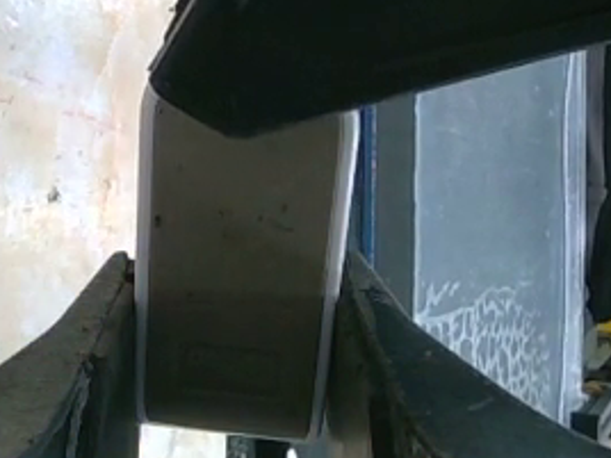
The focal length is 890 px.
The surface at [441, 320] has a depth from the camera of 471 millimeters.
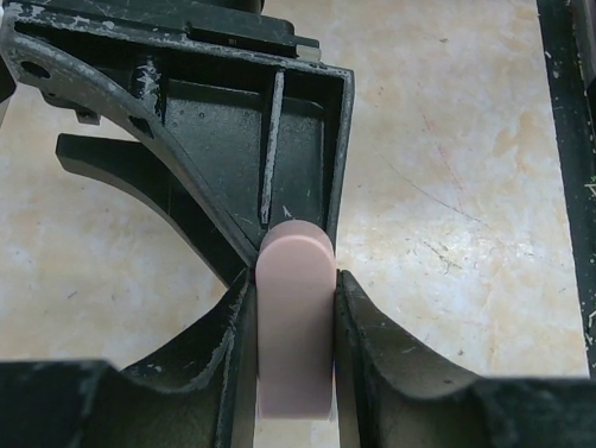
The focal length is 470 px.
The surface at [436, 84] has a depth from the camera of 387 millimeters.
